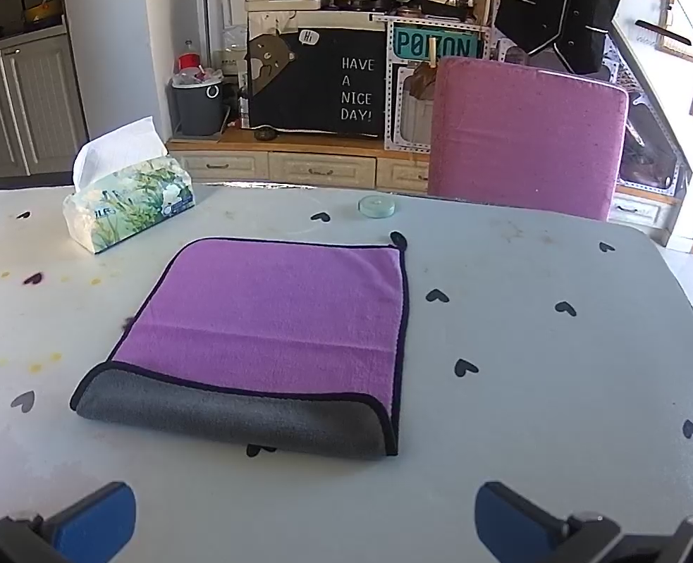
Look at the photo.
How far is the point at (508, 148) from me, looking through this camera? 189 cm
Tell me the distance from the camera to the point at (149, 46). 206 cm
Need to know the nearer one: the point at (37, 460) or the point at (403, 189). The point at (37, 460)
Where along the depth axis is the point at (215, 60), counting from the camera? 248 cm
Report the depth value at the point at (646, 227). 227 cm
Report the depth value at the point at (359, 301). 58 cm
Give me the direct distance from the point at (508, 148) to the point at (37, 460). 187 cm
